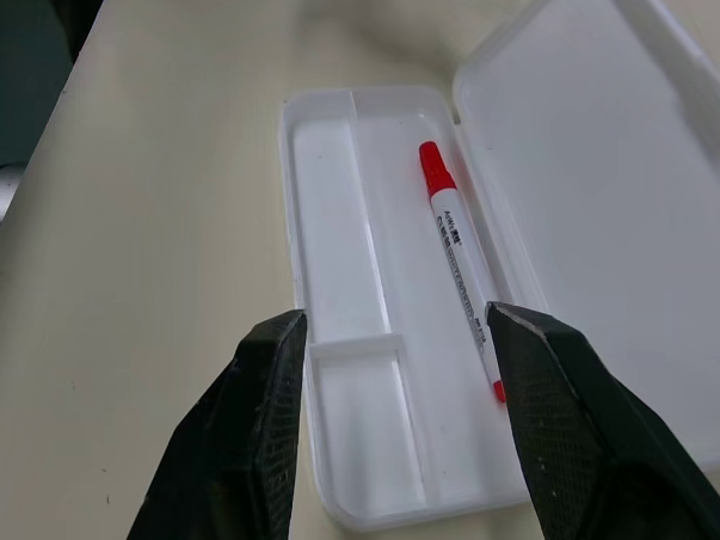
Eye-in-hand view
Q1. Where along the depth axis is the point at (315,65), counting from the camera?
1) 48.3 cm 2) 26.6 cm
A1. 2)

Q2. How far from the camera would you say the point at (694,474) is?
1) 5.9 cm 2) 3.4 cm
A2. 1)

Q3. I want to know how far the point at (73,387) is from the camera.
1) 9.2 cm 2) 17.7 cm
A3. 2)

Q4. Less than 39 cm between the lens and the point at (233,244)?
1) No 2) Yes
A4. 2)

